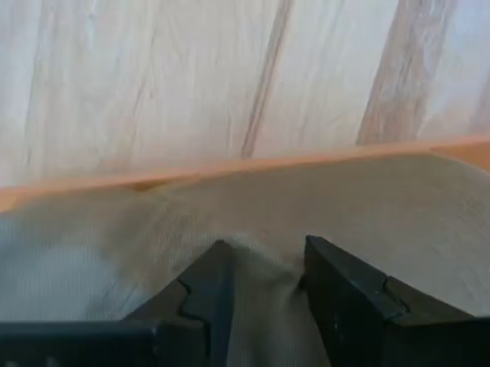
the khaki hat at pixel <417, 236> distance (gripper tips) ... 6cm
